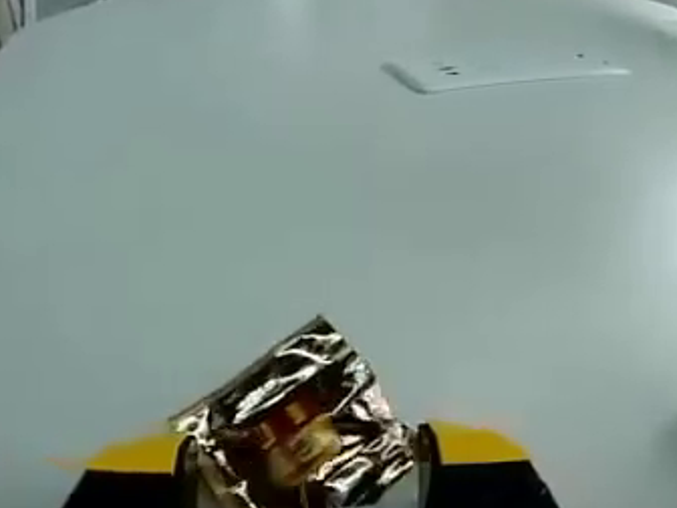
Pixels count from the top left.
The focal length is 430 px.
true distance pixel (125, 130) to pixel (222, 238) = 13.4 cm
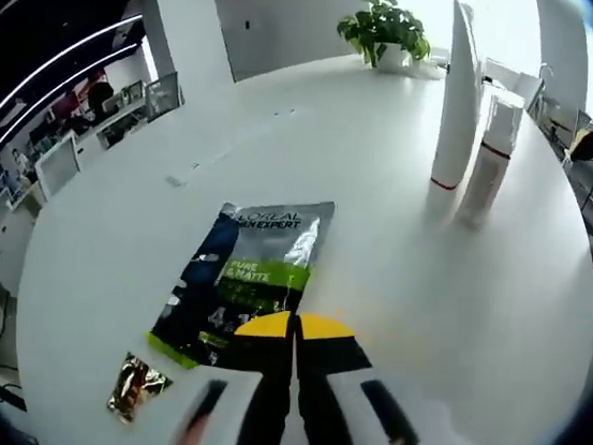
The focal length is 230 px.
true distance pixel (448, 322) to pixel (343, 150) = 23.5 cm
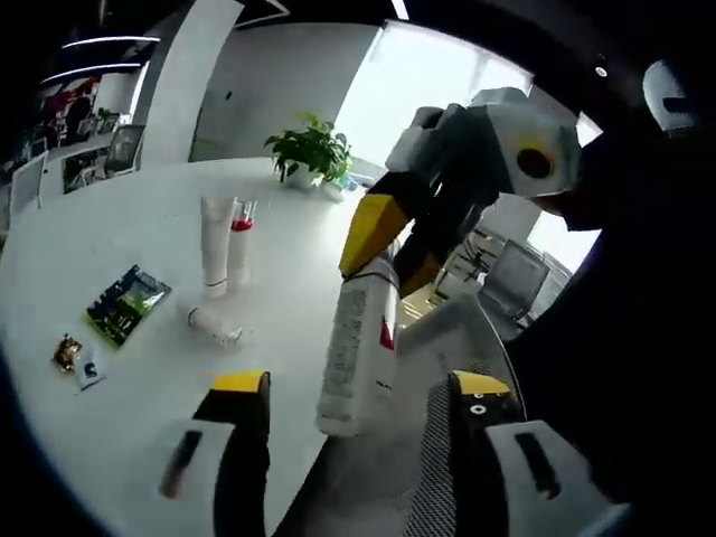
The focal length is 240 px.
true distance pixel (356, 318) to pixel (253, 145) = 322.6 cm
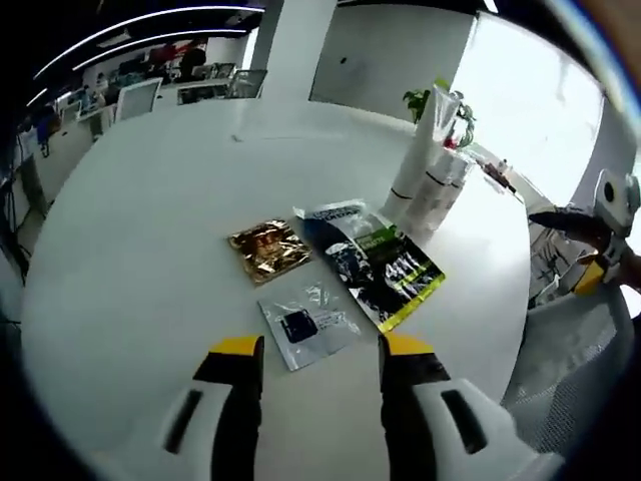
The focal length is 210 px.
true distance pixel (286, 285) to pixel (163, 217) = 16.3 cm
